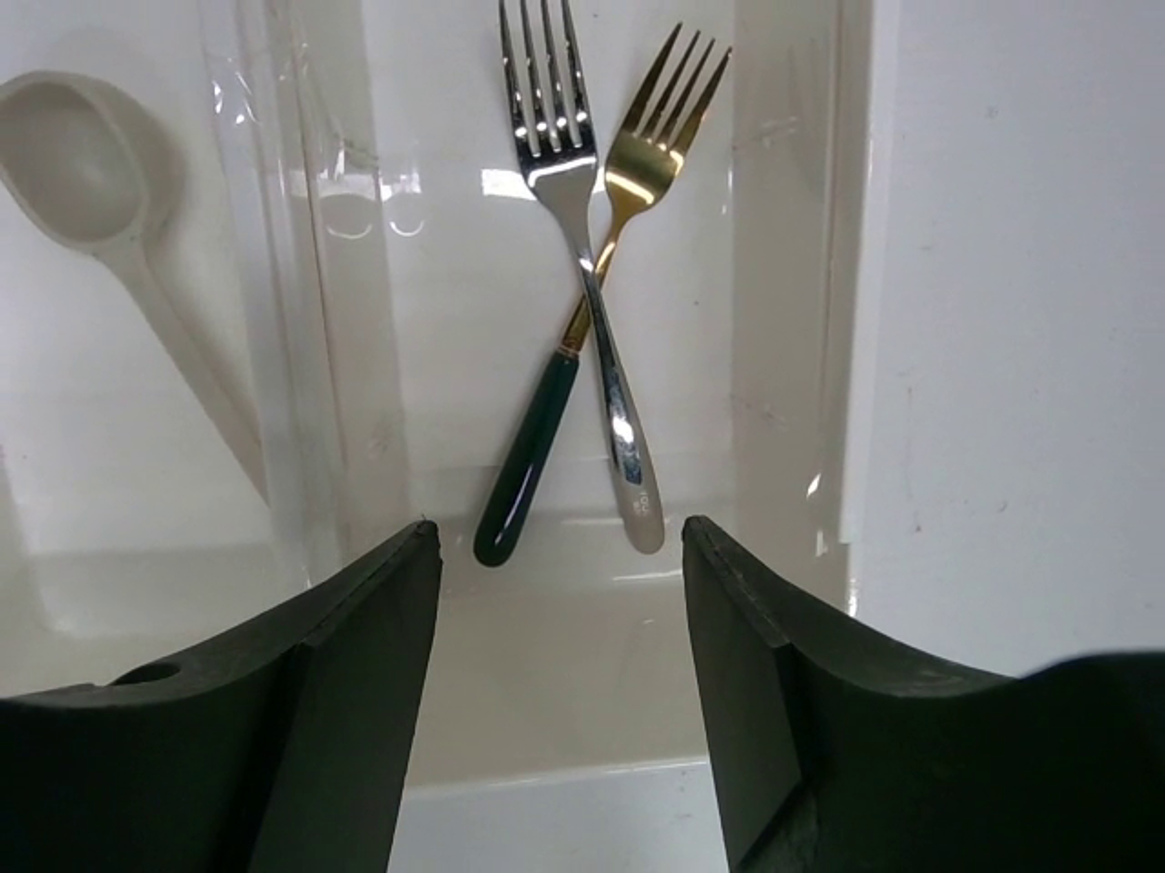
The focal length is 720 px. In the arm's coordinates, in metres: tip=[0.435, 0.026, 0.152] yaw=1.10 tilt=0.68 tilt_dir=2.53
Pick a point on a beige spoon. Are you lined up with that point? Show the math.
Beige spoon: pixel (86, 162)
Going straight down, the gripper lands at: (539, 436)
Offset right in the picture ≈ -0.139 m
Offset up in the picture ≈ 0.093 m
Picture right, in the arm's axes = (cos(yaw), sin(yaw)) = (cos(1.10), sin(1.10)) = (0.454, 0.891)
Picture up, in the arm's axes = (-sin(yaw), cos(yaw)) = (-0.891, 0.454)
Move = offset right · picture right + offset up · picture up = -0.139 · (0.454, 0.891) + 0.093 · (-0.891, 0.454) = (-0.146, -0.082) m
Goal = tip + move = (0.435, 0.026) + (-0.146, -0.082) = (0.289, -0.056) m
Distance to move = √((-0.146)² + (-0.082)²) = 0.167 m
Lined up (within 0.02 m)? 0.167 ≥ 0.02, so no
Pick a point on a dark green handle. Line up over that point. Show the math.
Dark green handle: pixel (499, 528)
Going straight down, the gripper lands at: (539, 436)
Offset right in the picture ≈ -0.015 m
Offset up in the picture ≈ -0.034 m
Picture right, in the arm's axes = (cos(yaw), sin(yaw)) = (cos(1.10), sin(1.10)) = (0.454, 0.891)
Picture up, in the arm's axes = (-sin(yaw), cos(yaw)) = (-0.891, 0.454)
Move = offset right · picture right + offset up · picture up = -0.015 · (0.454, 0.891) + (-0.034) · (-0.891, 0.454) = (0.023, -0.029) m
Goal = tip + move = (0.435, 0.026) + (0.023, -0.029) = (0.458, -0.003) m
Distance to move = √(0.023² + (-0.029)²) = 0.037 m
Lined up before moving (within 0.02 m)? 0.037 ≥ 0.02, so no
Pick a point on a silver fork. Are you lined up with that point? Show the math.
Silver fork: pixel (556, 150)
Going straight down, the gripper lands at: (539, 436)
Offset right in the picture ≈ 0.008 m
Offset up in the picture ≈ 0.096 m
Picture right, in the arm's axes = (cos(yaw), sin(yaw)) = (cos(1.10), sin(1.10)) = (0.454, 0.891)
Picture up, in the arm's axes = (-sin(yaw), cos(yaw)) = (-0.891, 0.454)
Move = offset right · picture right + offset up · picture up = 0.008 · (0.454, 0.891) + 0.096 · (-0.891, 0.454) = (-0.082, 0.051) m
Goal = tip + move = (0.435, 0.026) + (-0.082, 0.051) = (0.353, 0.077) m
Distance to move = √((-0.082)² + 0.051²) = 0.097 m
Lined up (within 0.02 m)? 0.097 ≥ 0.02, so no
